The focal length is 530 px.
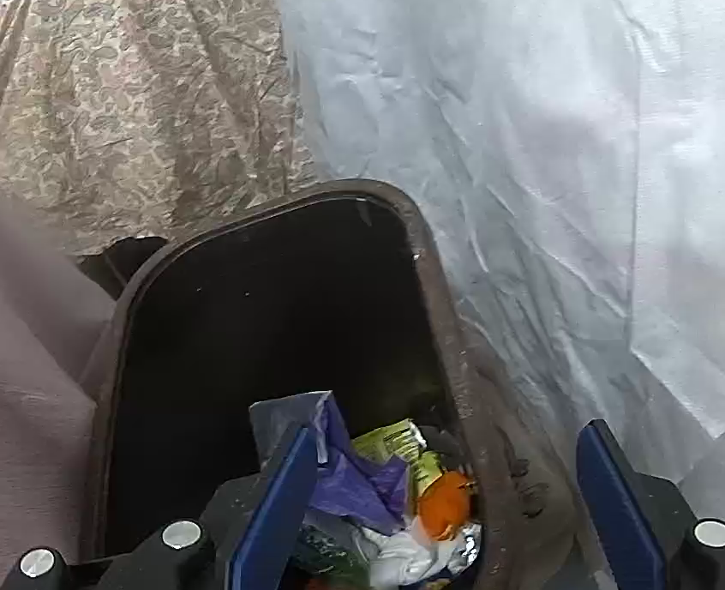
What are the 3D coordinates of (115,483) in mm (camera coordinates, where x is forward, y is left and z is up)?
(252, 138, -100)

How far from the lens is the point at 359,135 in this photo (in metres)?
0.509

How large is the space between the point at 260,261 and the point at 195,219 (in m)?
0.545

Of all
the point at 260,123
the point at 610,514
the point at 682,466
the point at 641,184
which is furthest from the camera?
the point at 260,123

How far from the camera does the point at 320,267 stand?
1.245 feet

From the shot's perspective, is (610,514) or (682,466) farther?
(682,466)

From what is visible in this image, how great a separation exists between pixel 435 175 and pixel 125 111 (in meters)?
0.549

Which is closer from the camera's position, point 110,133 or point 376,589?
point 376,589

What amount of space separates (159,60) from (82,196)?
24.8 centimetres

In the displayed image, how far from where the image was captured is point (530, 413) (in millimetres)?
390

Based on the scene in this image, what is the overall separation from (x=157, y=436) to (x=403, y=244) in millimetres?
199

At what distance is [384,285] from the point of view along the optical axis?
38.0 cm

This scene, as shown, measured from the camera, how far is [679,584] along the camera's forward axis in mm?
60

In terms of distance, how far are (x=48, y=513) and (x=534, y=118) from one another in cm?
30.9

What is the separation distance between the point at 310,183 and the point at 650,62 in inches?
32.35

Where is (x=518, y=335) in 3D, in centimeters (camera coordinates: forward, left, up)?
(35.4, -10.7, -2.8)

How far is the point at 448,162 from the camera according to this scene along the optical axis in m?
0.378

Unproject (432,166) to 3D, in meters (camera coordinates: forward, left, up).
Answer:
(0.419, -0.055, 0.105)

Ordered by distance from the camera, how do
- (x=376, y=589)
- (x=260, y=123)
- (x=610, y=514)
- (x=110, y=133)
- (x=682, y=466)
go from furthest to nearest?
1. (x=260, y=123)
2. (x=110, y=133)
3. (x=376, y=589)
4. (x=682, y=466)
5. (x=610, y=514)

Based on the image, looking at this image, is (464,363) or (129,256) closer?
(464,363)

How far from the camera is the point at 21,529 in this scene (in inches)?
7.81

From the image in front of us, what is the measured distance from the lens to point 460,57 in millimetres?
281

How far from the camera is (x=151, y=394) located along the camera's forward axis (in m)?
0.320
